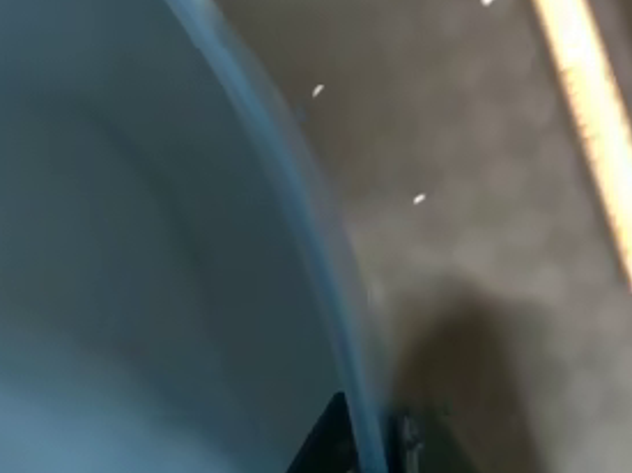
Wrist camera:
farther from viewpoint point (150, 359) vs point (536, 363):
Point (536, 363).
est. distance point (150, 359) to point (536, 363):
13.4 cm.
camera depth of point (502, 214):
22.2 cm.
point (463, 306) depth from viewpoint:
22.0 cm.
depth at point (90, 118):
11.8 cm.
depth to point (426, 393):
21.8 cm.
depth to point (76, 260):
12.8 cm.
